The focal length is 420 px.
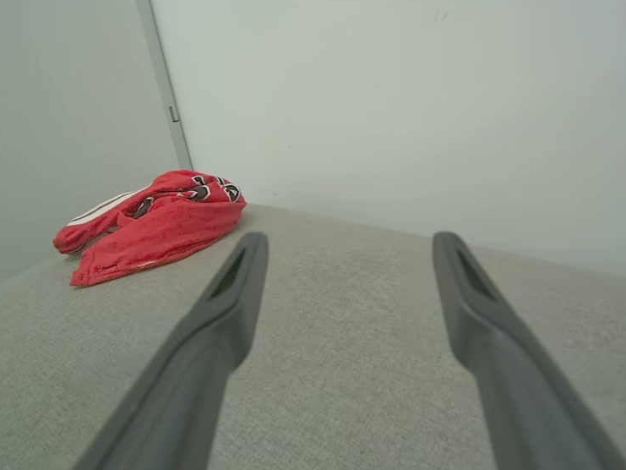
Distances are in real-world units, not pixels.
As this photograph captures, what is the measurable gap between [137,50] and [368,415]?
0.902 m

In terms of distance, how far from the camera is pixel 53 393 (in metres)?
0.323

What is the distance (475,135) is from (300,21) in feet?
1.157

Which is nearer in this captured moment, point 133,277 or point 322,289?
point 322,289

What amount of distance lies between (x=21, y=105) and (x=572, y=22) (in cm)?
87.6

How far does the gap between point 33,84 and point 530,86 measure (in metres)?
0.827

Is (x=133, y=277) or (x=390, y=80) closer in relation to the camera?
(x=133, y=277)

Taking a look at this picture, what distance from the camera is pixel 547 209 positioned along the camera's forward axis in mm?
549

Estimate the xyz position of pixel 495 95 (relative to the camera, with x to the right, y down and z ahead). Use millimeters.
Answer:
(248, -191, 536)

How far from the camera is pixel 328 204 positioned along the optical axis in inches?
31.92

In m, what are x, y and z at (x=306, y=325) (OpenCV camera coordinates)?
(-0.005, 0.075, 0.347)

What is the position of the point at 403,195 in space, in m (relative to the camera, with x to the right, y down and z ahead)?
(0.154, -0.068, 0.692)

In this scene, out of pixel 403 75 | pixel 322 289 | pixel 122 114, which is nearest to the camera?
pixel 322 289

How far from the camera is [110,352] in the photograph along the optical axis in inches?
13.95

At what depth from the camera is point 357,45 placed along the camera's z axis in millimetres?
636

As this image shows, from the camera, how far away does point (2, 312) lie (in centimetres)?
44.8

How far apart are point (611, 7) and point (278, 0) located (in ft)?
1.643

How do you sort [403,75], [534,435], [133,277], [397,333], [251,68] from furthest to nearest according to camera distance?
[251,68]
[403,75]
[133,277]
[397,333]
[534,435]

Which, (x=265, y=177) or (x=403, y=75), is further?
(x=265, y=177)

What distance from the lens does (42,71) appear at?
760 mm

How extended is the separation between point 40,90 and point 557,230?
2.964 feet

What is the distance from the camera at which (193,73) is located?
35.57 inches

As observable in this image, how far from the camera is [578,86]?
1.545ft
